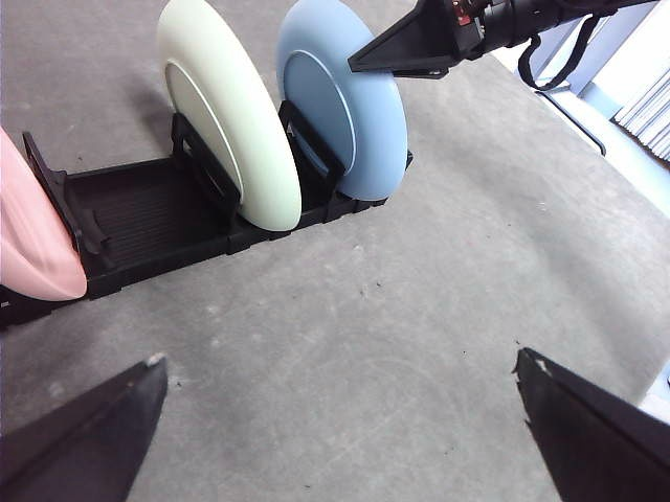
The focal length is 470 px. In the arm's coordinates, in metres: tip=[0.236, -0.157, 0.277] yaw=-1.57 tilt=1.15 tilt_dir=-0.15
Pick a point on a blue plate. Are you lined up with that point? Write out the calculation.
Blue plate: pixel (354, 110)
Spot straight below the gripper: below the picture
Offset right in the picture ≈ 0.037 m
Offset up in the picture ≈ 0.292 m
Picture right, in the arm's axes = (cos(yaw), sin(yaw)) = (cos(-1.57), sin(-1.57)) = (0.001, -1.000)
Picture up, in the arm's axes = (-sin(yaw), cos(yaw)) = (1.000, 0.001)
Move = offset right * picture right + offset up * picture up = 0.037 * (0.001, -1.000) + 0.292 * (1.000, 0.001) = (0.292, -0.037) m
New position = tip + move = (0.236, -0.157) + (0.292, -0.037) = (0.528, -0.194) m
Length of the move = sqrt(0.292^2 + (-0.037)^2) = 0.294 m
Lined up (within 0.02 m)? 0.294 >= 0.02, so no
